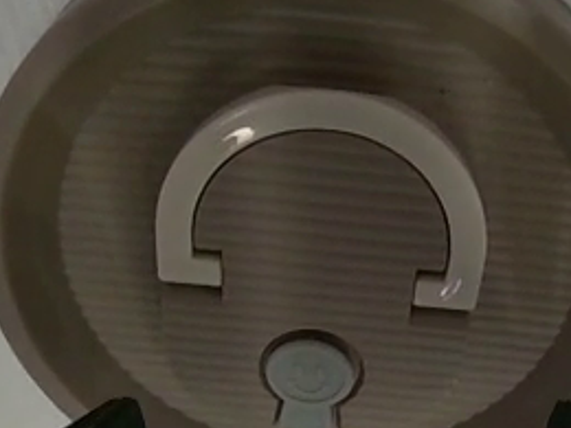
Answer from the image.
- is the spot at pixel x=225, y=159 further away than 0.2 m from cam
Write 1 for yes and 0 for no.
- 0
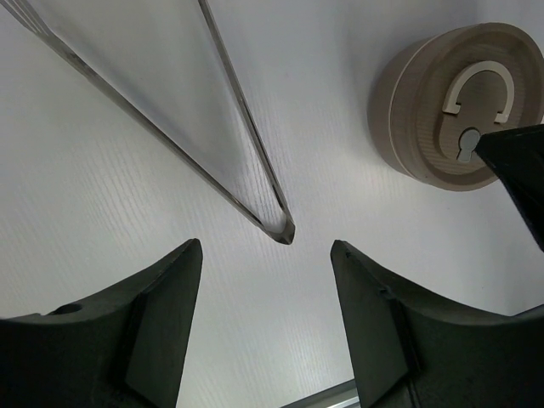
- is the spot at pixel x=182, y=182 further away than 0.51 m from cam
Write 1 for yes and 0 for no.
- 0
